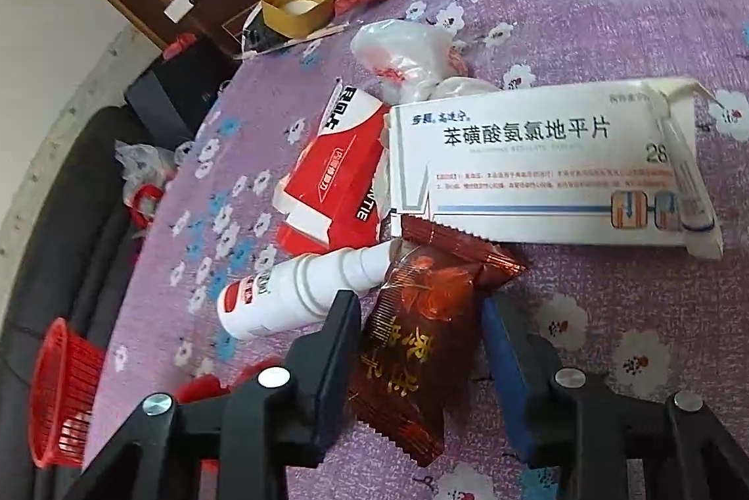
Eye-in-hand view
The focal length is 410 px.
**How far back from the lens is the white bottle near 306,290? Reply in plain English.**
From the lens, the white bottle near 306,290 is about 6.1 in away.

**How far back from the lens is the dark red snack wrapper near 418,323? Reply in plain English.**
From the lens, the dark red snack wrapper near 418,323 is about 4.3 in away.

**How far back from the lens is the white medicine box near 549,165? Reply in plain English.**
From the lens, the white medicine box near 549,165 is about 4.8 in away.

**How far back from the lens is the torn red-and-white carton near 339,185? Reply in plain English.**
From the lens, the torn red-and-white carton near 339,185 is about 7.1 in away.

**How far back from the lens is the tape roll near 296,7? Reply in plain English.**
From the lens, the tape roll near 296,7 is about 14.4 in away.

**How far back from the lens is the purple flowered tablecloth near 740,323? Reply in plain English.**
From the lens, the purple flowered tablecloth near 740,323 is about 3.4 in away.

